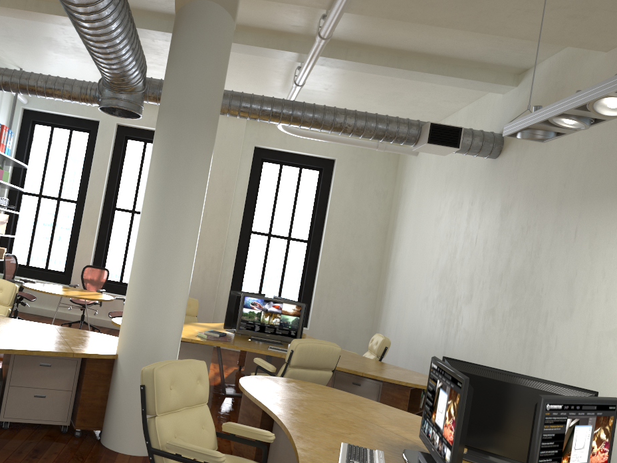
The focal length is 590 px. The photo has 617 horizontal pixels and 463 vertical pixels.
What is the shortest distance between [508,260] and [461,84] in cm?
226

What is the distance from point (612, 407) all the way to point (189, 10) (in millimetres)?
3910

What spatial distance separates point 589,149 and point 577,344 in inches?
70.6

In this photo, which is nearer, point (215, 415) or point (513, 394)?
point (513, 394)

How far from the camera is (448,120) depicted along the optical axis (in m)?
9.74

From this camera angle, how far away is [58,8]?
683 cm

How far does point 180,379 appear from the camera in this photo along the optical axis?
332cm

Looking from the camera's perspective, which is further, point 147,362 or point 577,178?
point 577,178

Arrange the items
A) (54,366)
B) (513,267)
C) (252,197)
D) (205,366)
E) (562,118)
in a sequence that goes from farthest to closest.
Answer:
(252,197) → (513,267) → (54,366) → (562,118) → (205,366)

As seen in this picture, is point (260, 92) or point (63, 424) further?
point (260, 92)

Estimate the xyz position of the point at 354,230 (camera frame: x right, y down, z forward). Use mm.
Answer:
(830, -18, 11690)

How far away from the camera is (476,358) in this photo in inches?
294

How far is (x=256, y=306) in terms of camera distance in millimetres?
7355

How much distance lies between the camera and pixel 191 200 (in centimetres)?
471

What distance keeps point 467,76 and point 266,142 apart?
4.68 metres

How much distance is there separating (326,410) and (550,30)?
392 cm

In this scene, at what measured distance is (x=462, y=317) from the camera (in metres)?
8.01

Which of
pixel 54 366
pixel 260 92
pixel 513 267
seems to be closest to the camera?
pixel 54 366

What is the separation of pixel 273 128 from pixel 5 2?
5.73 meters

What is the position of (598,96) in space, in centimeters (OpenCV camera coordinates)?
(155, -74, 365)

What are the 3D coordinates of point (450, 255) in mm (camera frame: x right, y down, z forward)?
(1900, 327, 8735)

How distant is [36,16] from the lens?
272 inches

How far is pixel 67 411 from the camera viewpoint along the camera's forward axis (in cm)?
459
